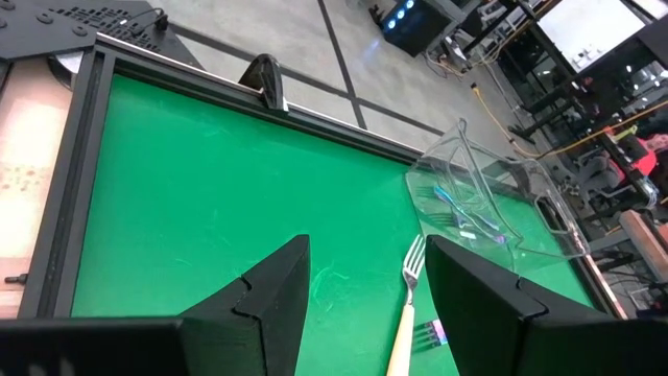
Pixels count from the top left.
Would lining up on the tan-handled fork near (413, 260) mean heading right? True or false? True
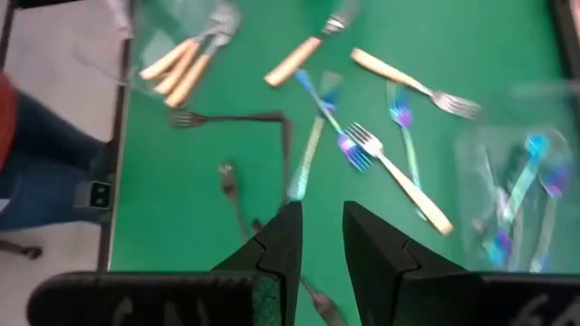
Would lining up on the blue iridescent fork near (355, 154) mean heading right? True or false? True
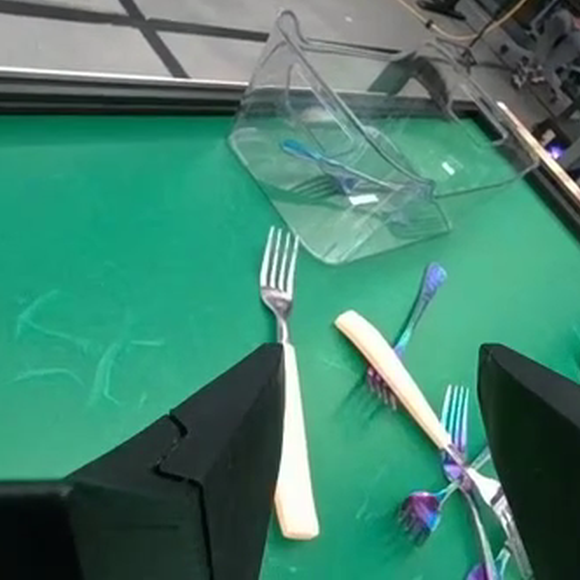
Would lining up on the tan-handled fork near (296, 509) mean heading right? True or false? False
